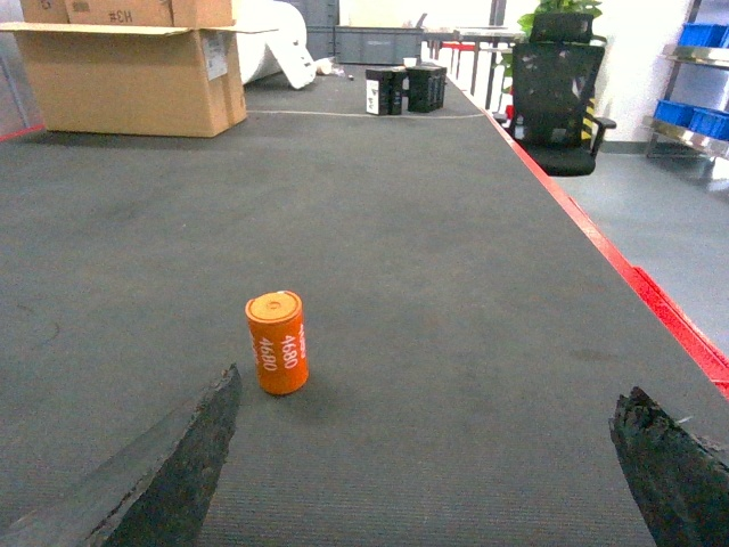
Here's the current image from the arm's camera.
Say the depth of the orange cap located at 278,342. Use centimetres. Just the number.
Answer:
36.5
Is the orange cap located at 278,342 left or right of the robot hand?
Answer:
left
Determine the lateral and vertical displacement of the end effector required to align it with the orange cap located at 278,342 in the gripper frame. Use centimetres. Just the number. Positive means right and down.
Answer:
[-8.8, 15.3]
